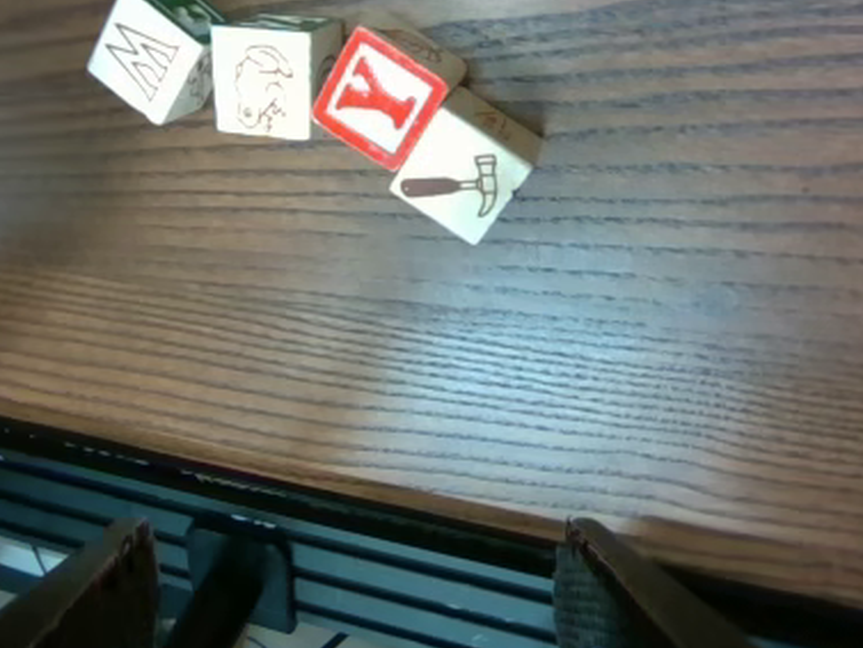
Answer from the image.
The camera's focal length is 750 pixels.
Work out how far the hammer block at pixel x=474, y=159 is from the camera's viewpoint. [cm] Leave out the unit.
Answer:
20.2
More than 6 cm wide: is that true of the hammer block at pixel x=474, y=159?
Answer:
No.
